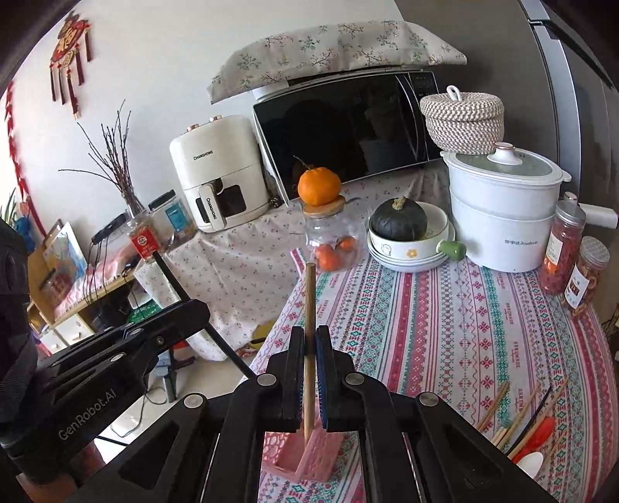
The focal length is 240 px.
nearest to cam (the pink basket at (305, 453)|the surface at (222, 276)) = the pink basket at (305, 453)
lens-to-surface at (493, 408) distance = 7.0 inches
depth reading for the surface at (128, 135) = 22.7 inches
